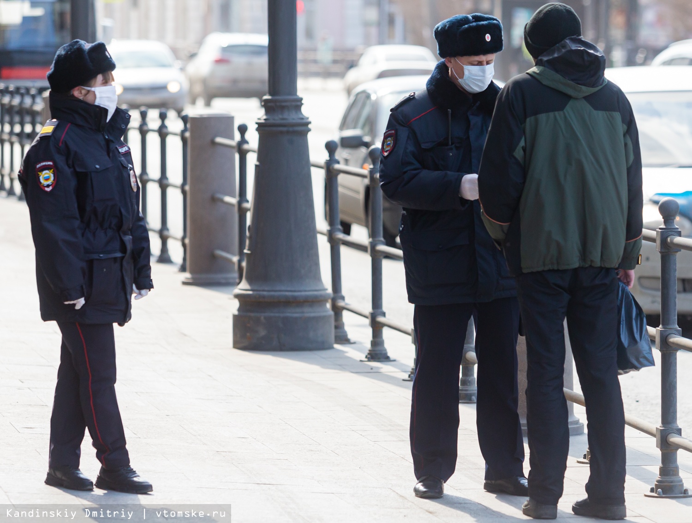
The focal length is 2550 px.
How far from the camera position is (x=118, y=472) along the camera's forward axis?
8.70 meters

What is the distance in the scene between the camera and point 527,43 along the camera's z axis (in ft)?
26.9

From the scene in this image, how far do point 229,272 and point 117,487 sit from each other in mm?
10991

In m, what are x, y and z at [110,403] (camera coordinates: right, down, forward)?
(-0.80, 0.48, 8.67)

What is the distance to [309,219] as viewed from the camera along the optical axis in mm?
14711

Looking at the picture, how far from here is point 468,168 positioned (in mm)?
8820

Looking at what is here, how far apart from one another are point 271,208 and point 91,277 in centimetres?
617

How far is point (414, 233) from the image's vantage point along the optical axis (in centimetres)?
887

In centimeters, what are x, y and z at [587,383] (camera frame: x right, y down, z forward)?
(79, 40, 836)

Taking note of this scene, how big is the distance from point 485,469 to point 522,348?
4.70 feet

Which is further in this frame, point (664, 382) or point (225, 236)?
point (225, 236)

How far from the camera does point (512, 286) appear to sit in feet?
28.9

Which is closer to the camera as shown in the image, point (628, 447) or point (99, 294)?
point (99, 294)

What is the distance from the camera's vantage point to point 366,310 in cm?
1513

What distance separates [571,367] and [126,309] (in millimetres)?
3018

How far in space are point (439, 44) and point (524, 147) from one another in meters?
0.88

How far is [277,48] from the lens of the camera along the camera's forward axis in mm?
14266

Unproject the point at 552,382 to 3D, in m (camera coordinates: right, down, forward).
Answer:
(0.67, 0.39, 8.28)

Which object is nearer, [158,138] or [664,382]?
[664,382]

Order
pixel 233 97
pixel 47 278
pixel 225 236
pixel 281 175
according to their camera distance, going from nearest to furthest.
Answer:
pixel 47 278 < pixel 281 175 < pixel 225 236 < pixel 233 97

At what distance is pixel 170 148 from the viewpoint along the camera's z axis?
153ft

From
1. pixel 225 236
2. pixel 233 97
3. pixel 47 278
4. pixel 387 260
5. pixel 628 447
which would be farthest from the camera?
pixel 233 97

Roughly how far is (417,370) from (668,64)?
114 feet
